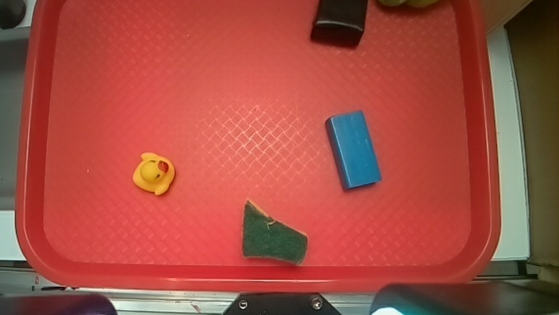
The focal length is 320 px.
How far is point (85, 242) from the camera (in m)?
0.275
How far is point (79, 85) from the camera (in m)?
0.284
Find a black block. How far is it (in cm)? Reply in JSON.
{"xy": [341, 12], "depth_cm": 26.0}
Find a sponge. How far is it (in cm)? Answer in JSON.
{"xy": [272, 235], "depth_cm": 24.1}
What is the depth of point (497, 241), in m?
0.251
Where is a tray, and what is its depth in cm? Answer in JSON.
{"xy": [37, 106], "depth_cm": 27.6}
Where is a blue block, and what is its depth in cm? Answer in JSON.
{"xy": [353, 150], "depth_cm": 25.6}
